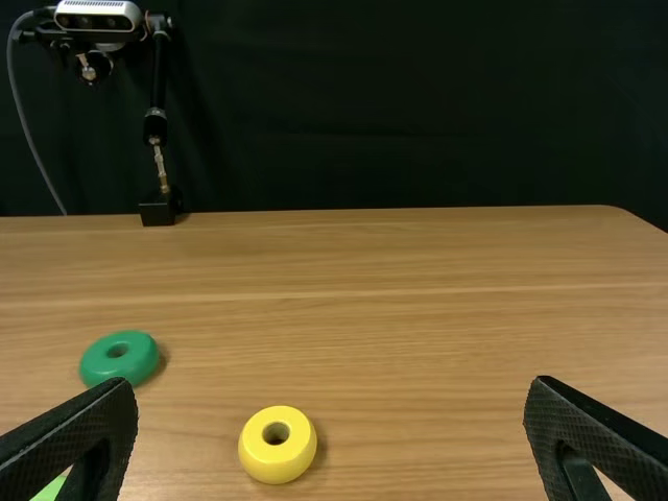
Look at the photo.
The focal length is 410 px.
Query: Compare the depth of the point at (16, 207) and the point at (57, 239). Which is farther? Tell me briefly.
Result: The point at (16, 207), I'd say.
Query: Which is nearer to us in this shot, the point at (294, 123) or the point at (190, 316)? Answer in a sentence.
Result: It looks like the point at (190, 316) is nearer.
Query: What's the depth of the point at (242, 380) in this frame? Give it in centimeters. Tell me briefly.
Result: Looks like 32.1 cm.
